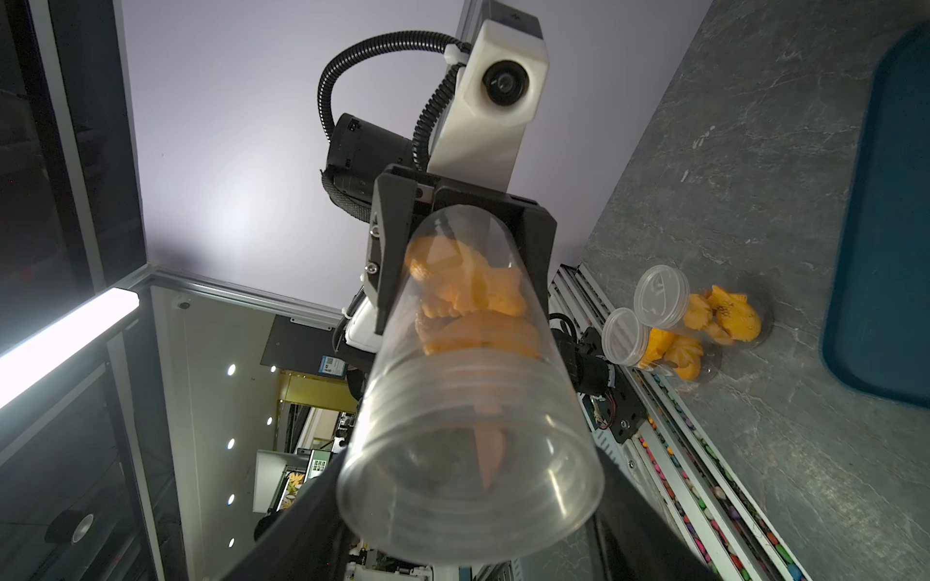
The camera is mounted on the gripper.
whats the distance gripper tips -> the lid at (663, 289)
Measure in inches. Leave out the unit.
12.9
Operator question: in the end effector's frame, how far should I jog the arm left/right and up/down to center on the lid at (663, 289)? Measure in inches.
right by 8.1, then down by 2.8
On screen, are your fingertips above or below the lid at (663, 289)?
below
